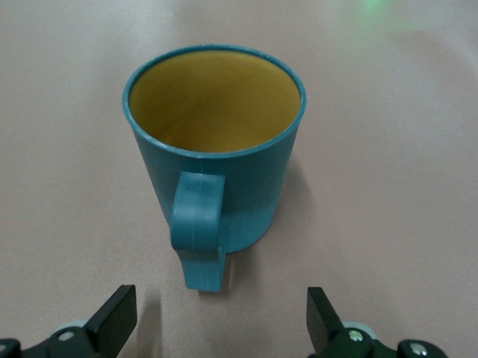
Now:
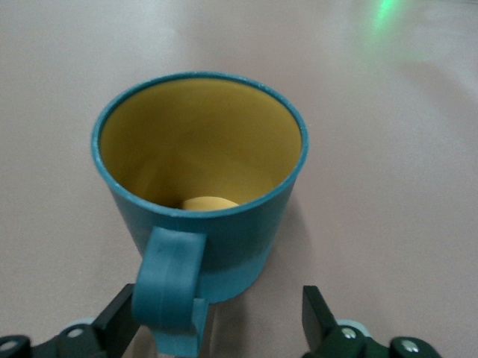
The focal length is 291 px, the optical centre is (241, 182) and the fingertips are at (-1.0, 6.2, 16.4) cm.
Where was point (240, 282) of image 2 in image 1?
[253, 231]
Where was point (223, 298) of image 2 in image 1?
[238, 247]
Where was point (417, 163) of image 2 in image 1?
[410, 127]
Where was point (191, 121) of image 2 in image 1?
[201, 89]
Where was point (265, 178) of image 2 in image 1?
[269, 136]
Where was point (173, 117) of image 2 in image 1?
[185, 86]
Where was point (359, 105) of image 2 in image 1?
[354, 76]
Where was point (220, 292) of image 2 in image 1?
[236, 240]
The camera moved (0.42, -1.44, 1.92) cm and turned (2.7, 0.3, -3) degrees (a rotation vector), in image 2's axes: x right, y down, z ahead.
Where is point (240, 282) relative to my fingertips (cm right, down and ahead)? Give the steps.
Match in image 1: (253, 231)
Lens distortion: small
Without the rotation = (253, 231) rotated by (-2.7, -0.3, 3) degrees = (249, 246)
Shift in y = 246 - 282 = -36 px
Pixels from centre = 246 - 182 = 64 px
Depth = (focal length * move down - pixels from centre * move ahead) / shift = (291 * (-1.44) - 64 * 1.92) / (-36) = (-419.04 - 122.88) / (-36) = -541.92 / (-36) = 15.1 cm
Right of the camera = (x - centre x) * depth / focal length = (240 - 241) * 15.1 / 291 = -0.1 cm
Down from the camera = (y - centre y) * depth / focal length = (282 - 182) * 15.1 / 291 = 5.2 cm
Offset = (right, down, depth) - fingertips = (-0.1, 5.2, 15.1) - (-1.0, 6.2, 16.4) = (0.9, -1.0, -1.3) cm
Would closing now pinch that exact spot? maybe
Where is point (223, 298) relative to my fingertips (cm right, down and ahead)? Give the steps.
Match in image 1: (238, 247)
Lens distortion: small
Without the rotation = (238, 247) rotated by (-2.7, -0.3, 3) degrees = (233, 261)
Shift in y = 261 - 298 = -37 px
Pixels from centre = 261 - 182 = 79 px
Depth = (focal length * move down - pixels from centre * move ahead) / shift = (291 * (-1.44) - 79 * 1.92) / (-37) = (-419.04 - 151.68) / (-37) = -570.72 / (-37) = 15.4 cm
Right of the camera = (x - centre x) * depth / focal length = (223 - 241) * 15.4 / 291 = -1.0 cm
Down from the camera = (y - centre y) * depth / focal length = (298 - 182) * 15.4 / 291 = 6.1 cm
Offset = (right, down, depth) - fingertips = (-1.0, 6.1, 15.4) - (-1.0, 6.2, 16.4) = (0.0, -0.1, -1.0) cm
Would closing now pinch that exact spot? yes
